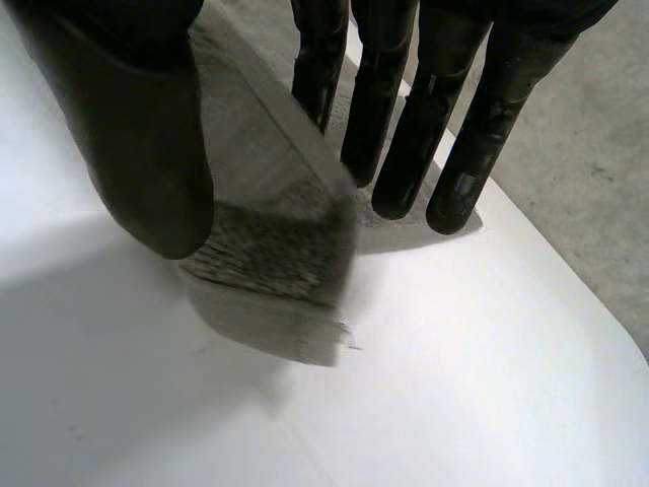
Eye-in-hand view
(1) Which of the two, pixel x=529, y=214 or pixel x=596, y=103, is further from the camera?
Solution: pixel x=529, y=214
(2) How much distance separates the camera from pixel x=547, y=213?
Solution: around 56.8 cm
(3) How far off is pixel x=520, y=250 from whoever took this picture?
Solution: around 47.8 cm
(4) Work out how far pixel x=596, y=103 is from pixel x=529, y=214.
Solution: around 16.3 cm
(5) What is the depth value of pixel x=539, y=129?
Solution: around 54.3 cm
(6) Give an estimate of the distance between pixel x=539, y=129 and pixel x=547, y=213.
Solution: around 11.9 cm
